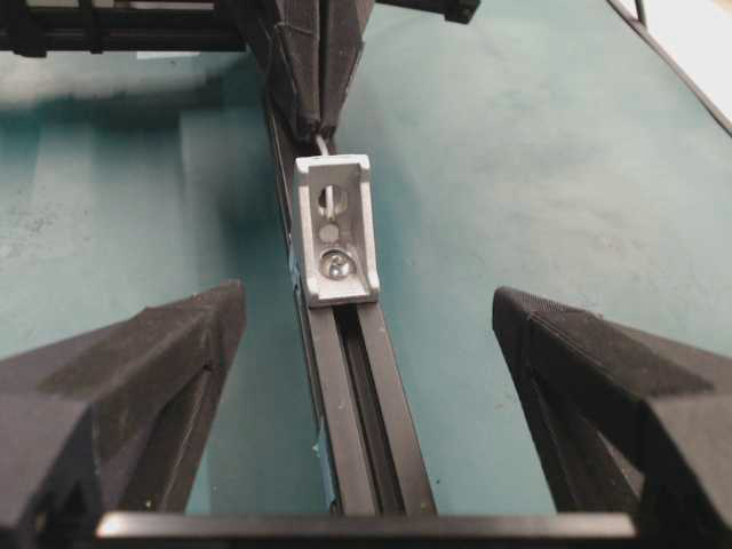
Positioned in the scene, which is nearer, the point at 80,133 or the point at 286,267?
the point at 286,267

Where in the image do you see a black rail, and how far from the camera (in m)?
(360, 423), 0.167 m

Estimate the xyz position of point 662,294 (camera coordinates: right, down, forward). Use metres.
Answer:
(0.106, 0.008, 0.248)

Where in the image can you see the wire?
(323,145)

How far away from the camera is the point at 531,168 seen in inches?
11.53

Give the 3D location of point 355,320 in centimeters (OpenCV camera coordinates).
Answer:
(0.0, 1.3, 18.7)

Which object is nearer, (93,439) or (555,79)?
(93,439)

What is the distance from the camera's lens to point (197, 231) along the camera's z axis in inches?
9.94

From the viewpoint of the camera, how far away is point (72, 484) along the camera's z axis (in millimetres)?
89

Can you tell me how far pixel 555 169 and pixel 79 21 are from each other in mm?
198

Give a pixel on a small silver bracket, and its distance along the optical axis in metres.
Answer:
[335,235], 0.196 metres

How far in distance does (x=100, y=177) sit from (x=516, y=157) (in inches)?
6.42

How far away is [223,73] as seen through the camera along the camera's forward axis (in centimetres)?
32.4

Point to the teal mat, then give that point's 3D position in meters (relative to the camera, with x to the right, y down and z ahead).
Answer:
[515,172], at (0.064, -0.039, 0.290)

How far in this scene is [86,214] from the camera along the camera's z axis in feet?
0.834

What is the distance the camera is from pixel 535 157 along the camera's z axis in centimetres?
29.8

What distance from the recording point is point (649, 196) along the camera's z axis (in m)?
0.286

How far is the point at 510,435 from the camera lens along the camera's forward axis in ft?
0.673

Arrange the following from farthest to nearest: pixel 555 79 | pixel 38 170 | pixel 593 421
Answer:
pixel 555 79 → pixel 38 170 → pixel 593 421

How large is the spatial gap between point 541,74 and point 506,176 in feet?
0.279

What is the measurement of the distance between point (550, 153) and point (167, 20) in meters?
0.165
